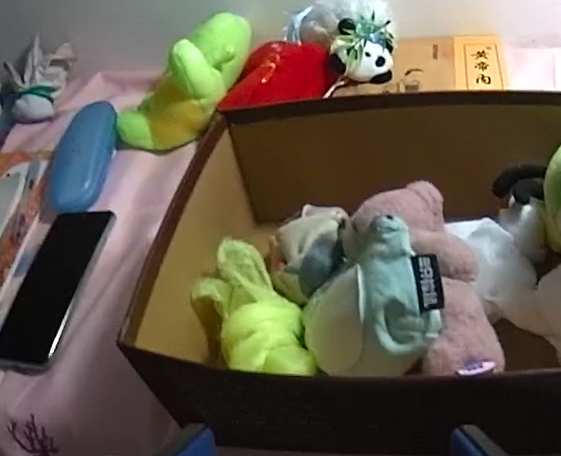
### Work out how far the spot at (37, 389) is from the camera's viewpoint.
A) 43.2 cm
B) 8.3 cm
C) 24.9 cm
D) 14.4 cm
A)

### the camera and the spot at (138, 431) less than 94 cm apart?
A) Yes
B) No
A)

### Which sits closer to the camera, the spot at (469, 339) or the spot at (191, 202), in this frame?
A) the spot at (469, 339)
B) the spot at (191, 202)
A)

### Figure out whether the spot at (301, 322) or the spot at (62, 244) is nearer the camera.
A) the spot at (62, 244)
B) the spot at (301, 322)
B)

